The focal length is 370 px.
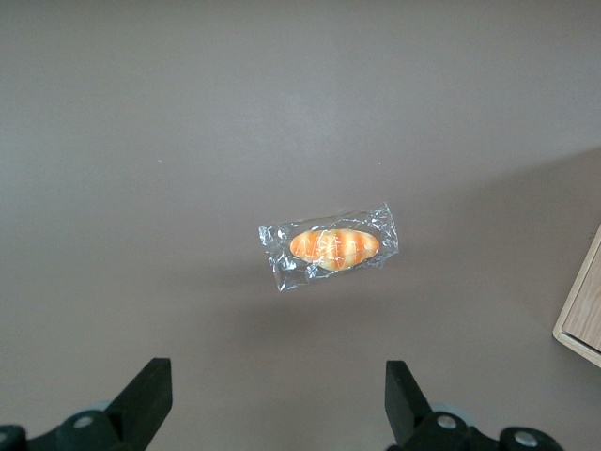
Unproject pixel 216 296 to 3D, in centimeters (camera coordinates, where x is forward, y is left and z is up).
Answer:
(56.0, 13.3, -10.1)

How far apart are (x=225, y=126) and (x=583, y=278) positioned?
589mm

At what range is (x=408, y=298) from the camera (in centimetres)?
57.2

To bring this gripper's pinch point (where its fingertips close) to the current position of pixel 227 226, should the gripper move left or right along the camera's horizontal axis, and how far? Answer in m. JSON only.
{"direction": "left", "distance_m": 0.101}

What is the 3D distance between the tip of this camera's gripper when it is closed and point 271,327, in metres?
0.42

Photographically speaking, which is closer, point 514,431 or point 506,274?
point 514,431

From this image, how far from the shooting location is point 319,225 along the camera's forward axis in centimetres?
54.3

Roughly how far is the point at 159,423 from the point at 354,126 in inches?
18.86

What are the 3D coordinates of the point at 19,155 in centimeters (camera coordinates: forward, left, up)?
(53.3, 41.8, 11.0)

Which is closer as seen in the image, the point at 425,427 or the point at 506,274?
the point at 425,427

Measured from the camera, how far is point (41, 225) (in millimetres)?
545

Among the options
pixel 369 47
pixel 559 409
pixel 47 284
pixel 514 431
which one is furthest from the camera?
pixel 559 409

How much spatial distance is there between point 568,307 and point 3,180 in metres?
0.88

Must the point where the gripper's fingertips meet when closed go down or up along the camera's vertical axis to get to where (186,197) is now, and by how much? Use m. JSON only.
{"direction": "up", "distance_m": 0.101}

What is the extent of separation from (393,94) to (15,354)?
704 millimetres

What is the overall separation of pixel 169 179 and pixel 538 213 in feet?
1.85

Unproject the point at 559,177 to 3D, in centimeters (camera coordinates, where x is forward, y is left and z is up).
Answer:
(55.0, -39.0, 8.1)

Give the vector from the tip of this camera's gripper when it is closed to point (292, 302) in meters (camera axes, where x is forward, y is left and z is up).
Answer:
(0.400, 0.004, -0.058)

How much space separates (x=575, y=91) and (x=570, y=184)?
0.14 metres

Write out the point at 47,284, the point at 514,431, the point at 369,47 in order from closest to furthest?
the point at 514,431, the point at 369,47, the point at 47,284

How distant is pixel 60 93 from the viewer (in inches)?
20.58

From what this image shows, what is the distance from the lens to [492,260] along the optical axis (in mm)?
569

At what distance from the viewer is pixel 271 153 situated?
1.768ft

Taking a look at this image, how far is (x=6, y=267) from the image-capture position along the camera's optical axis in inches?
21.72

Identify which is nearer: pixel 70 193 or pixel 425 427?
pixel 425 427

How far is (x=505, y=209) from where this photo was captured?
21.95 inches

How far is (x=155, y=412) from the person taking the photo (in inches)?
5.15
